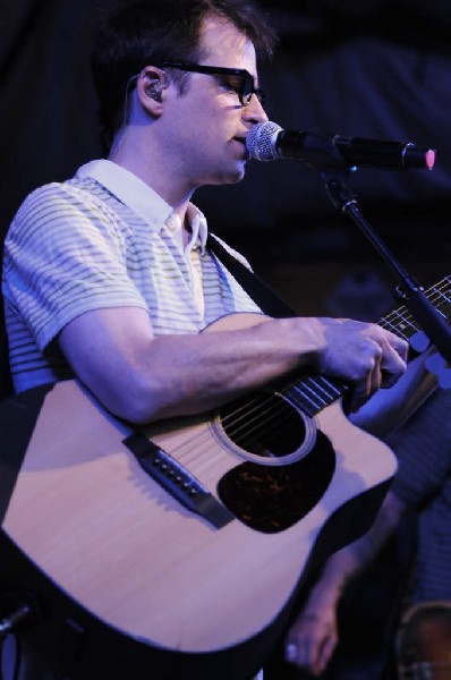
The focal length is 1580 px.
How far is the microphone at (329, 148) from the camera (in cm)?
178.5
